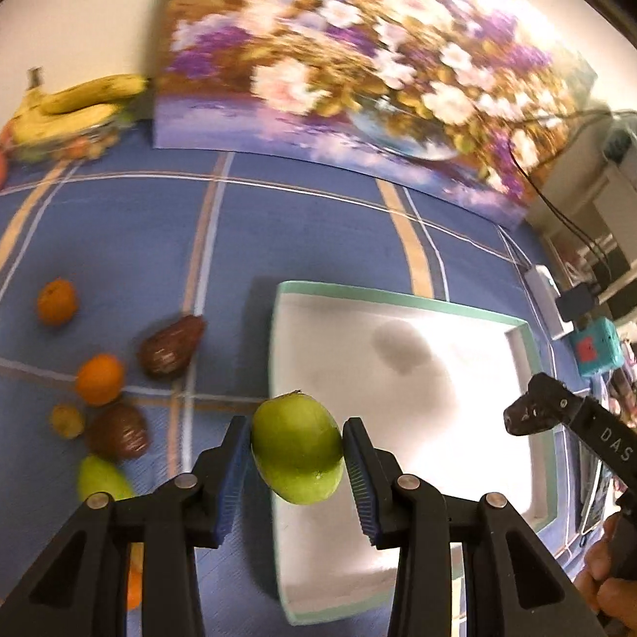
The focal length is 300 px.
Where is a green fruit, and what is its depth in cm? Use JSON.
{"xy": [297, 441], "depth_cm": 11.0}
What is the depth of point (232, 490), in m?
0.084
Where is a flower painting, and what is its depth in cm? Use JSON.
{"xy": [444, 115], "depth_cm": 26.4}
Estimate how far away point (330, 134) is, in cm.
29.9
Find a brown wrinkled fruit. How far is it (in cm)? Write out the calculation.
Pixel: (166, 352)
Edges: (164, 328), (187, 367)
Apparent size = √((187 - 164)² + (367 - 328)²) = 45 px
Physical size ≈ 2.9 cm
Distance from the camera = focal length · physical size / apparent size = 300 · 2.9 / 45 = 19.3 cm
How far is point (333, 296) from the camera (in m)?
0.227
